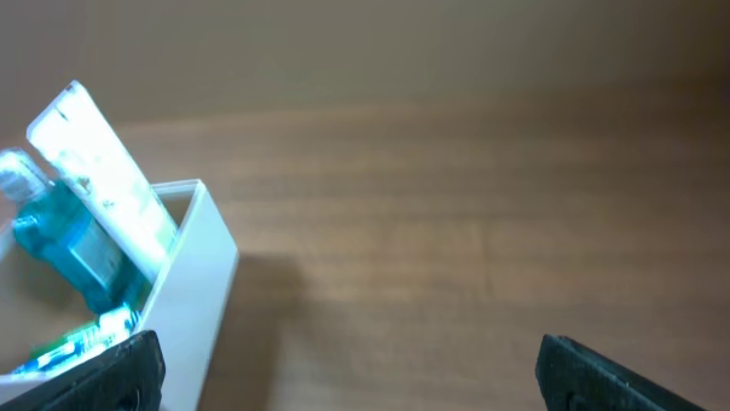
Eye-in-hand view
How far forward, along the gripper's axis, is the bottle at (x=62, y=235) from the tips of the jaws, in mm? 210 mm
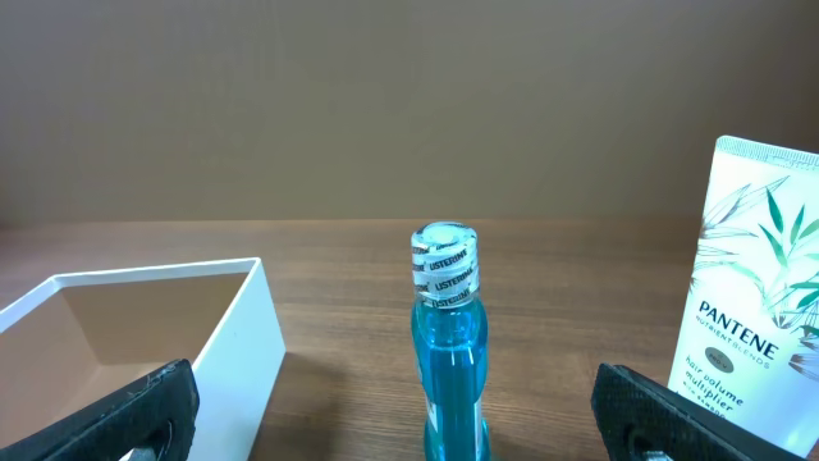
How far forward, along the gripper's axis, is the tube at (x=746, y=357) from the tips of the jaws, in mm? 57 mm
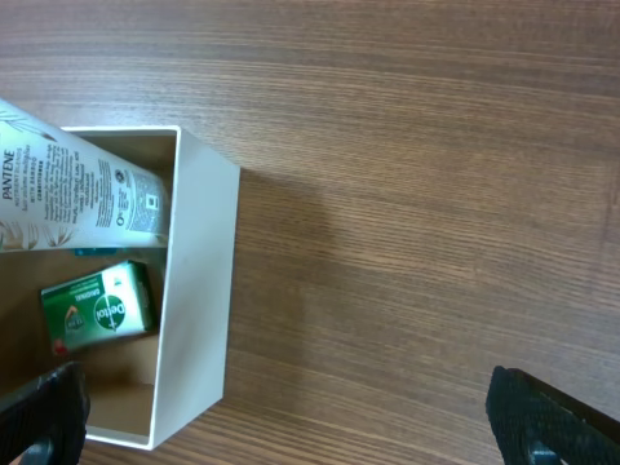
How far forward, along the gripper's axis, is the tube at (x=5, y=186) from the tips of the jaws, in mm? 96 mm
